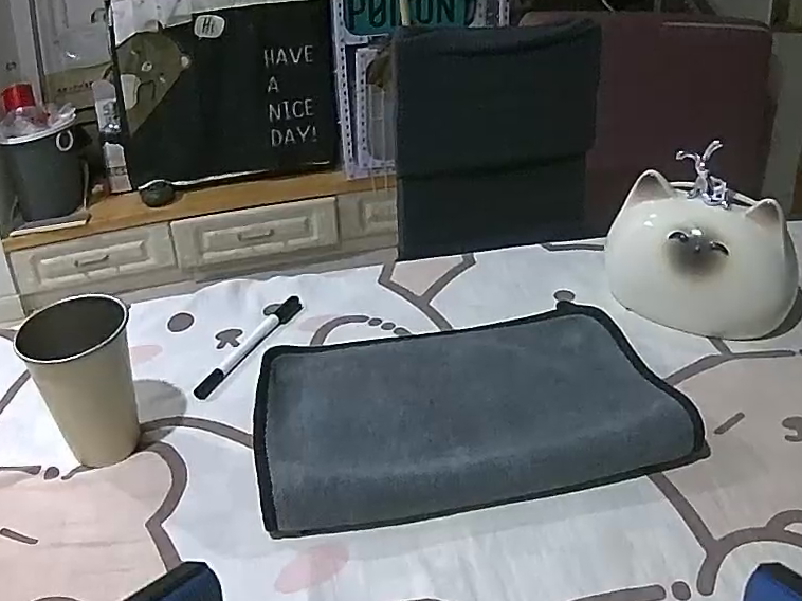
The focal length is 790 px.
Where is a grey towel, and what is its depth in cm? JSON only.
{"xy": [376, 433], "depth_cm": 54.1}
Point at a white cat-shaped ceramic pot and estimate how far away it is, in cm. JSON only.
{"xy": [698, 266], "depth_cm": 63.3}
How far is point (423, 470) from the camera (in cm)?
49.7
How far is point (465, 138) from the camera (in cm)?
131.0
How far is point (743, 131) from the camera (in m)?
2.199
